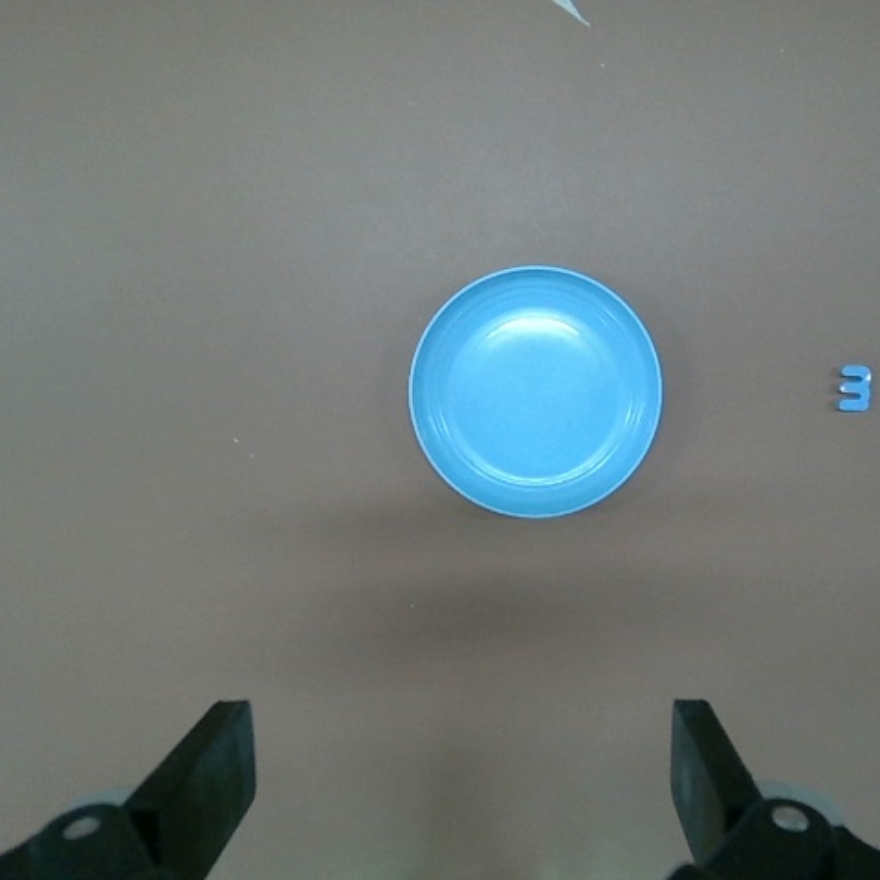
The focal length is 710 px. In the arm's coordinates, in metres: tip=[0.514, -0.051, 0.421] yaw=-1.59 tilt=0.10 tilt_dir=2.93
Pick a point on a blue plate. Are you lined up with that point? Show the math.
Blue plate: pixel (534, 371)
Where the gripper would land: (507, 427)
Error right in the image ≈ 0.023 m
Error up in the image ≈ 0.044 m
Image right, in the arm's axes = (cos(yaw), sin(yaw)) = (cos(-1.59), sin(-1.59)) = (-0.019, -1.000)
Image up, in the arm's axes = (-sin(yaw), cos(yaw)) = (1.000, -0.019)
Move = error right * image right + error up * image up = 0.023 * (-0.019, -1.000) + 0.044 * (1.000, -0.019) = (0.044, -0.024) m
Target = tip + move = (0.514, -0.051) + (0.044, -0.024) = (0.558, -0.075) m
Distance to move = sqrt(0.044^2 + (-0.024)^2) = 0.050 m
Lined up (within 0.02 m)? 0.050 >= 0.02, so no
